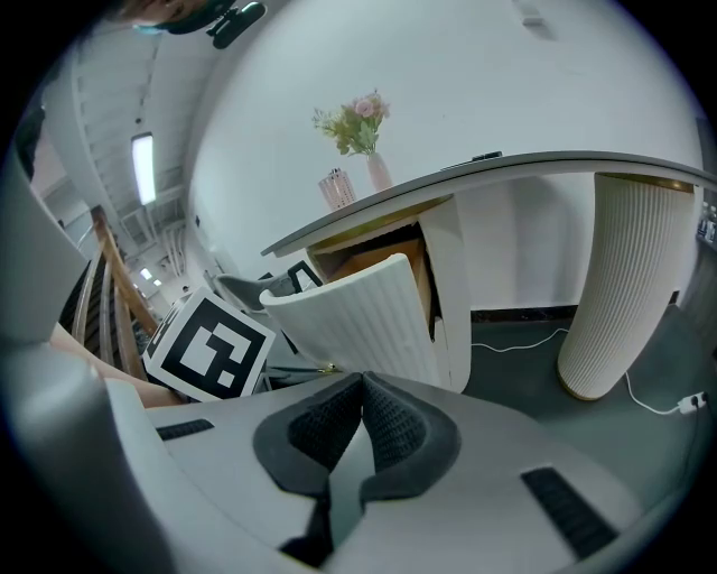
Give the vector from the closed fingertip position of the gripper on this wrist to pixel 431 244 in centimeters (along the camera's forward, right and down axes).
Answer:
(17.5, 13.2, -12.5)

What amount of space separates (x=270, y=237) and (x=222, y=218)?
1.05 m

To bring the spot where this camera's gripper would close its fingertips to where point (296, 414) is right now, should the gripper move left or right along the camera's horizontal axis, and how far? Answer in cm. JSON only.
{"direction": "left", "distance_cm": 2.0}

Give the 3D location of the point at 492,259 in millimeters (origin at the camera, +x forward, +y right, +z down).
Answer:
(637, 582, -115)

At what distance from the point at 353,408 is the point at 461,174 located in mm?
225

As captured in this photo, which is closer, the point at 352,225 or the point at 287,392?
the point at 287,392

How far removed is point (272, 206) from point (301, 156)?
49.3 centimetres

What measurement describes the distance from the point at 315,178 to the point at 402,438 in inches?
42.74

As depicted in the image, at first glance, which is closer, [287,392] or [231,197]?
[287,392]

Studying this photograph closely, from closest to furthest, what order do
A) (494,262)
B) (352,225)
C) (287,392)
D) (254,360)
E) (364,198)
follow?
(287,392), (254,360), (364,198), (352,225), (494,262)

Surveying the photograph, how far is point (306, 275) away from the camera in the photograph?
3.320 ft

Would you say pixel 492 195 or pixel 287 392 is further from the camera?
pixel 492 195

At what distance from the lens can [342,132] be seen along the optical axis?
0.45 m

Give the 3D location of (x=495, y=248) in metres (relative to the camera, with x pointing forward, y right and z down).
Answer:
(0.607, 0.578, -0.160)

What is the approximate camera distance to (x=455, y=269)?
33.3cm

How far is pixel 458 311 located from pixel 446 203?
9.85 inches

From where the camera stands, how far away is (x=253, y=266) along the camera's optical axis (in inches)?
72.48

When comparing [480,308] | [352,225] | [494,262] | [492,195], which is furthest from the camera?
[480,308]

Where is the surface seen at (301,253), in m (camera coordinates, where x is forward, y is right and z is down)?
(1.257, -0.459, -0.244)

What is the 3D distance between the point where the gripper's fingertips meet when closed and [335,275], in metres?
0.33

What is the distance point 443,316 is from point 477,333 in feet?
2.04

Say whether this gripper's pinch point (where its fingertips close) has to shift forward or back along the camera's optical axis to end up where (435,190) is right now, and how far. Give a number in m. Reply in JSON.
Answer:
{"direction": "forward", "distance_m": 0.056}

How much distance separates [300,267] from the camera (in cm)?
92.5

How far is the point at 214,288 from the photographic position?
312.2 centimetres

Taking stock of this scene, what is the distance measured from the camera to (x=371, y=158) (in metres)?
0.46

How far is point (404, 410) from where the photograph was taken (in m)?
0.07

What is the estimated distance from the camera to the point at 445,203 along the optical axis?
278 millimetres
